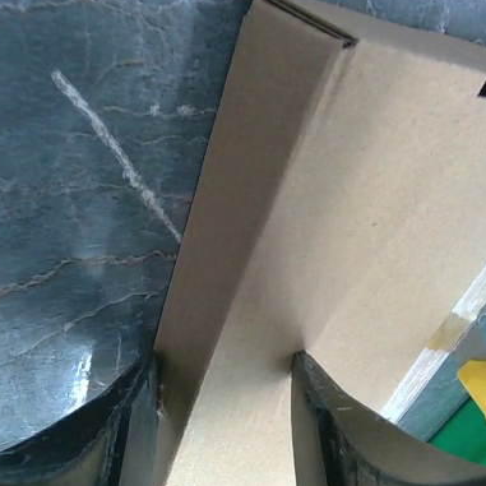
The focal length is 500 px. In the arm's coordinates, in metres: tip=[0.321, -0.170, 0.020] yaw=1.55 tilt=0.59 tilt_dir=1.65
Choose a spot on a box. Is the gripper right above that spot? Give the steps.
Box: at (390, 163)
Spot straight below the gripper: (224, 365)
Gap right in the picture ≈ 0.034 m
Gap up in the picture ≈ 0.064 m
Picture right, in the arm's axes = (cos(yaw), sin(yaw)) = (cos(1.55), sin(1.55)) = (0.021, 1.000)
Picture up, in the arm's axes = (-sin(yaw), cos(yaw)) = (-1.000, 0.021)
Move = gap right × picture right + gap up × picture up = 0.034 × (0.021, 1.000) + 0.064 × (-1.000, 0.021) = (-0.063, 0.035) m
Target = tip + move = (0.321, -0.170) + (-0.063, 0.035) = (0.258, -0.135) m
Distance to move = √((-0.063)² + 0.035²) = 0.072 m
Lined up (within 0.02 m)? 0.072 ≥ 0.02, so no
